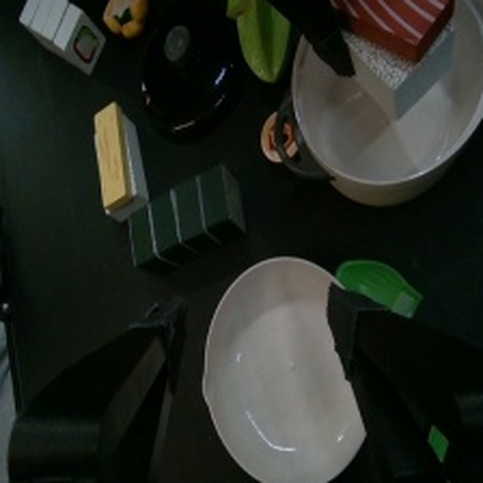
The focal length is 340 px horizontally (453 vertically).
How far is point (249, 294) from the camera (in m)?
0.256
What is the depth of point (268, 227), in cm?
28.3
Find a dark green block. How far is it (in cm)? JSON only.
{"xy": [190, 218], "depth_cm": 26.8}
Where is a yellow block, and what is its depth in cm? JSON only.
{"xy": [117, 162], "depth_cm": 31.2}
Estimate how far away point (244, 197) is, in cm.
29.6
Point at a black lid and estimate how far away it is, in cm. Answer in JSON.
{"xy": [190, 89], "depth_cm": 31.5}
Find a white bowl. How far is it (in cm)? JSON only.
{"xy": [287, 404], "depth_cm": 25.1}
